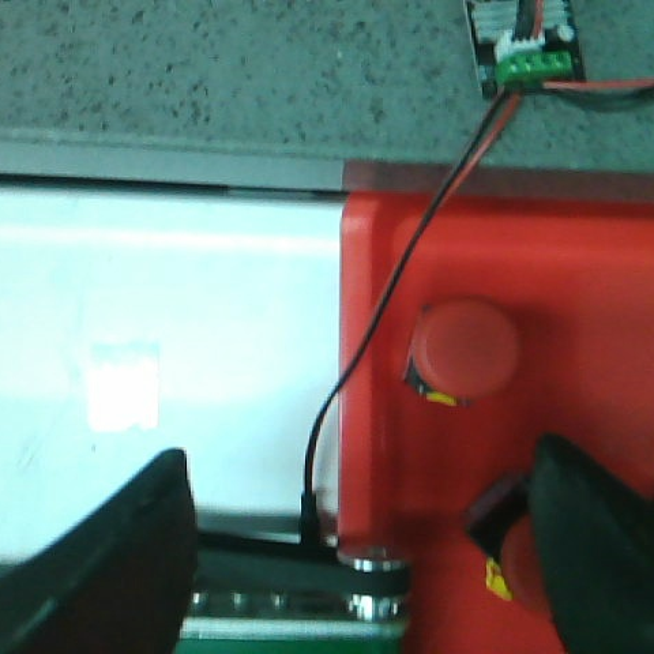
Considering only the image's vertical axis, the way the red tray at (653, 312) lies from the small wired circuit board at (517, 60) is down.
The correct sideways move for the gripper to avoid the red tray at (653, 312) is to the left.
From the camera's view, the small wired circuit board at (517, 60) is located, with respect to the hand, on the right.
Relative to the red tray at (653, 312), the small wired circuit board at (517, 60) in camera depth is closer.
